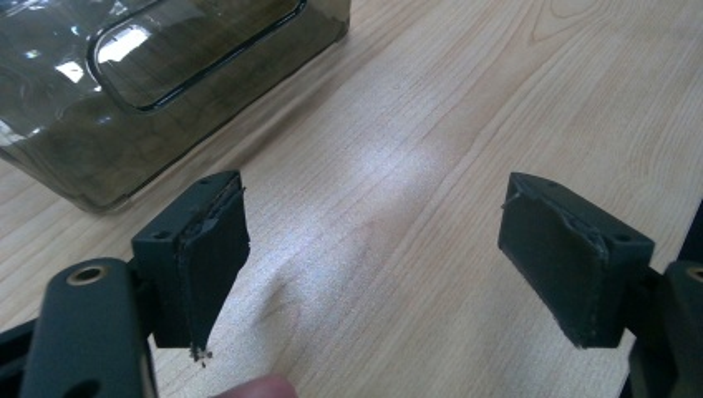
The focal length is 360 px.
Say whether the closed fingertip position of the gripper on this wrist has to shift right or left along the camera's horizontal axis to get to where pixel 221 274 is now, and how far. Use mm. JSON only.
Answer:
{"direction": "left", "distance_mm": 37}

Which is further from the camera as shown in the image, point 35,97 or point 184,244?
point 35,97

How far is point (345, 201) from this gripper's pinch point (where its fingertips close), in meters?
0.04

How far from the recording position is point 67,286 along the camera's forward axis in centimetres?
6.4

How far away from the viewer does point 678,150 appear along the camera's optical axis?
0.17m

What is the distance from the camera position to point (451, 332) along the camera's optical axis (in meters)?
0.13

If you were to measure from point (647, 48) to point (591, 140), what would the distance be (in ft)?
0.26

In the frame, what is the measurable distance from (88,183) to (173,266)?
0.262ft

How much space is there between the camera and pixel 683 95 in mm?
181

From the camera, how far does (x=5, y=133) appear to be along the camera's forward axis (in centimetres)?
9.4

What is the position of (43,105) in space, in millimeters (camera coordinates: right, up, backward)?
(-83, 25, -96)

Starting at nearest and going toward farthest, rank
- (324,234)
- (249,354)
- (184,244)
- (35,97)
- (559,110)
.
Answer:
(184,244), (35,97), (249,354), (324,234), (559,110)

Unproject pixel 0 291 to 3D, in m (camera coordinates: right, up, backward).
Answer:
(-0.123, -0.032, -0.125)

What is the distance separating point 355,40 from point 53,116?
0.450 ft

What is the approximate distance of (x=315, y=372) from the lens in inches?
4.67

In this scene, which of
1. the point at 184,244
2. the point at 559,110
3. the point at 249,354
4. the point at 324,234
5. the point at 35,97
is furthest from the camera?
the point at 559,110

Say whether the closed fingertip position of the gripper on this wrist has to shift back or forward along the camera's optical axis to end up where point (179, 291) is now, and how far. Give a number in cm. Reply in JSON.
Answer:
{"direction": "back", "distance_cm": 3.6}

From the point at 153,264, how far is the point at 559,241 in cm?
8.7

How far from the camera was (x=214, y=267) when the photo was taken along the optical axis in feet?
0.28

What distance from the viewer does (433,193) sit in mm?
150

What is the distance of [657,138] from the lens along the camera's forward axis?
0.550ft

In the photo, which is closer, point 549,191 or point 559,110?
point 549,191

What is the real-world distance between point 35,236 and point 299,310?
104mm

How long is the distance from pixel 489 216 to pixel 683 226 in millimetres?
81

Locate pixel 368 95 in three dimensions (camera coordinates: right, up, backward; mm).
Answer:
(8, 50, -172)

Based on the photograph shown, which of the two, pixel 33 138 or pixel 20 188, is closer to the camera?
pixel 33 138

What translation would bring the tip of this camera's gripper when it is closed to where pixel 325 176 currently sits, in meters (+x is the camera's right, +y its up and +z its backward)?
(-0.016, 0.005, -0.044)
